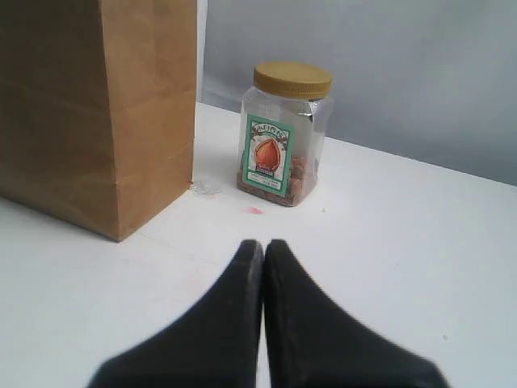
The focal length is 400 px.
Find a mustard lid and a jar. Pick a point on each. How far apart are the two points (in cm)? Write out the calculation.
Mustard lid: at (293, 80), depth ≈ 44.0 cm
Jar: at (287, 105), depth ≈ 44.7 cm
Offset across the image ≈ 2.7 cm
Depth offset = 44.7 − 44.0 = 0.7 cm
Total distance = √(offset across the image² + depth offset²) = √(2.7² + 0.7²) = 2.8 cm
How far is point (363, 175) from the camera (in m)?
0.61
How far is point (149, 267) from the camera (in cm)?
38.8
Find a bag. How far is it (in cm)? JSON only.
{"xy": [98, 73], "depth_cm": 33.3}
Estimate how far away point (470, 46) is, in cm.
66.8
